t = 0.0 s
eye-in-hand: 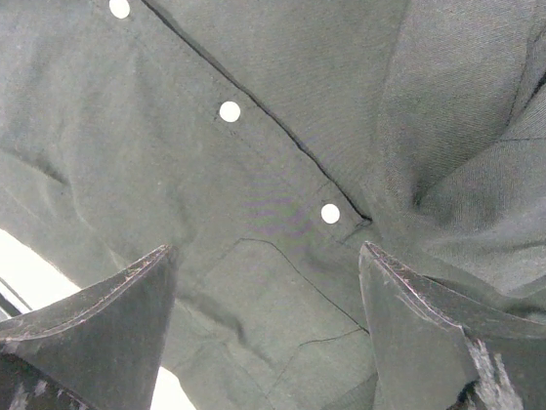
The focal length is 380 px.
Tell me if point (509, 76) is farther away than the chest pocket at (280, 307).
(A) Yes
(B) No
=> (B)
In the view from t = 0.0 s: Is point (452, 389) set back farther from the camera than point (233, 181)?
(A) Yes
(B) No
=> (B)
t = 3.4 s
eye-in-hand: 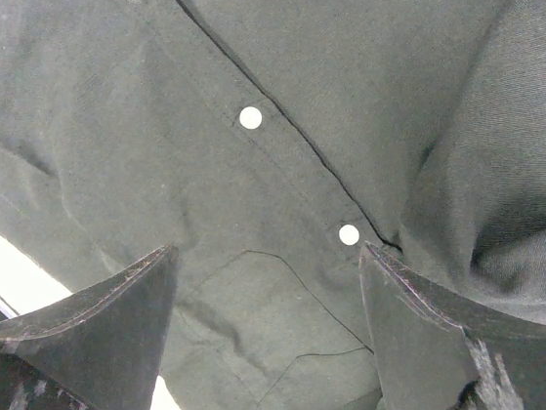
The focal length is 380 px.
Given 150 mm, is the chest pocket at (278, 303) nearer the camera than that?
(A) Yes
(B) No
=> (B)
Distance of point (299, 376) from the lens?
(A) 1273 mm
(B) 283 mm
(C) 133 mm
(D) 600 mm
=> (B)
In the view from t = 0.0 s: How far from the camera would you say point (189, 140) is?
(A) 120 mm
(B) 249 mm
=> (B)
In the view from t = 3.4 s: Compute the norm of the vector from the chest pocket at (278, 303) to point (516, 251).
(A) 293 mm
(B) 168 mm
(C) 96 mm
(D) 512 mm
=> (B)
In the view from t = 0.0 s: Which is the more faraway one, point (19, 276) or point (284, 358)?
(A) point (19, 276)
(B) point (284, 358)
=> (A)
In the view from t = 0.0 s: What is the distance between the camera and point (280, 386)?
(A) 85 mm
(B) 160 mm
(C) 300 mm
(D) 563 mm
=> (C)
